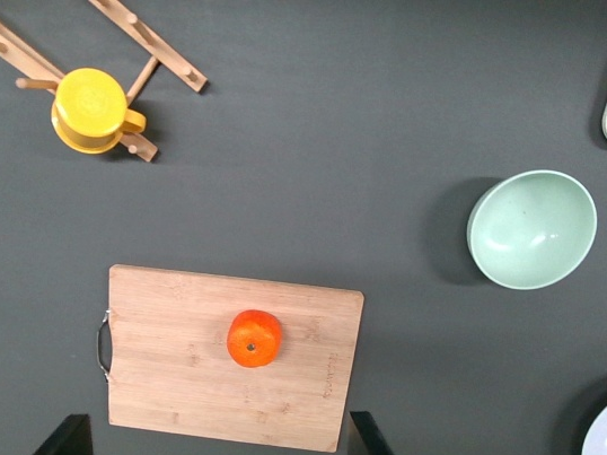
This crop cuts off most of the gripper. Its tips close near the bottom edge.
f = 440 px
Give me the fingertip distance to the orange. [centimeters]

35.8 cm.

